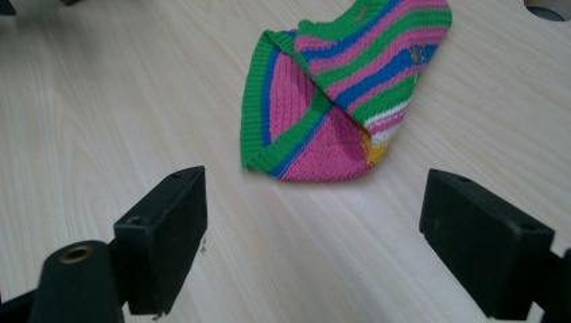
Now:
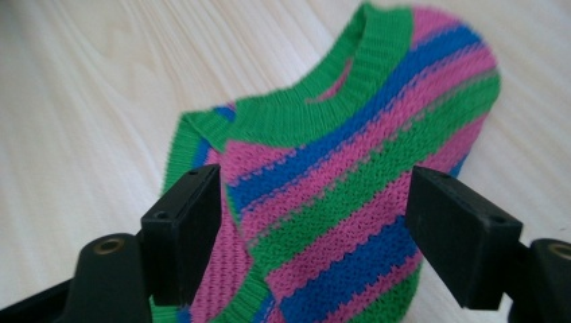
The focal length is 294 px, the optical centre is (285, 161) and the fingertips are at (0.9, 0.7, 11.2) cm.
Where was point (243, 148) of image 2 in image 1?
[307, 38]
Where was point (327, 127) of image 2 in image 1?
[355, 28]
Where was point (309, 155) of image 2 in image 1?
[345, 42]
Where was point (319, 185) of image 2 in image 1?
[353, 54]
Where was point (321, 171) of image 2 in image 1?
[354, 48]
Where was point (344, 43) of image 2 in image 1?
out of view
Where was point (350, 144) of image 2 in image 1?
[370, 31]
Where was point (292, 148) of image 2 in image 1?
[335, 41]
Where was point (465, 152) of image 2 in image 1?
[434, 42]
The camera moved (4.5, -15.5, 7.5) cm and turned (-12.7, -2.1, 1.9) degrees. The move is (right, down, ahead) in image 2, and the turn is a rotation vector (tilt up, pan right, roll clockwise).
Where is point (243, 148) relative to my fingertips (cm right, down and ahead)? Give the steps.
Match in image 1: (307, 38)
Lens distortion: small
With the camera's turn undone = (307, 38) rotated by (12.7, 2.1, -1.9) degrees = (316, -50)
Shift in y = -50 - 148 = -198 px
Pixels from centre = -50 - 161 = -211 px
Depth = (focal length * move down - pixels from centre * move ahead) / shift = (294 * (-15.5) - (-211) * 7.5) / (-198) = (-4557 - (-1582.5)) / (-198) = -2974.5 / (-198) = 15.0 cm
Right of the camera = (x - centre x) * depth / focal length = (243 - 285) * 15.0 / 294 = -2.1 cm
Down from the camera = (y - centre y) * depth / focal length = (148 - 161) * 15.0 / 294 = -0.7 cm
From the fingertips = (right, down, depth) - fingertips = (-2.1, -0.7, 15.0) - (0.9, 0.7, 11.2) = (-3.0, -1.4, 3.8) cm
Would the fingertips close on that exact spot? no
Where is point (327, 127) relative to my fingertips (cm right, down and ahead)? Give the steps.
Match in image 1: (355, 28)
Lens distortion: small
With the camera's turn undone = (355, 28) rotated by (12.7, 2.1, -1.9) degrees = (371, -66)
Shift in y = -66 - 127 = -193 px
Pixels from centre = -66 - 161 = -227 px
Depth = (focal length * move down - pixels from centre * move ahead) / shift = (294 * (-15.5) - (-227) * 7.5) / (-193) = (-4557 - (-1702.5)) / (-193) = -2854.5 / (-193) = 14.8 cm
Right of the camera = (x - centre x) * depth / focal length = (327 - 285) * 14.8 / 294 = 2.1 cm
Down from the camera = (y - centre y) * depth / focal length = (127 - 161) * 14.8 / 294 = -1.7 cm
From the fingertips = (right, down, depth) - fingertips = (2.1, -1.7, 14.8) - (0.9, 0.7, 11.2) = (1.2, -2.4, 3.6) cm
Would the fingertips close on that exact spot? no
